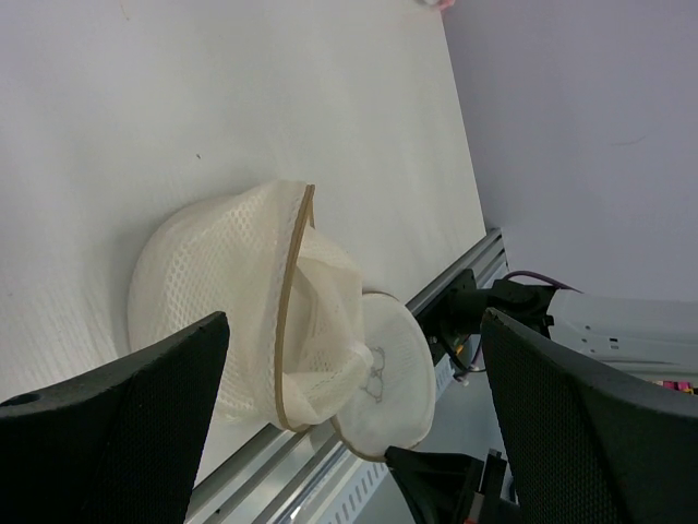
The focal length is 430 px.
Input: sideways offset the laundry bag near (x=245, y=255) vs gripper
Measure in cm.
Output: 6.8 centimetres left
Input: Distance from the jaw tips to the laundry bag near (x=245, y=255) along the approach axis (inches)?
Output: 3.9 inches
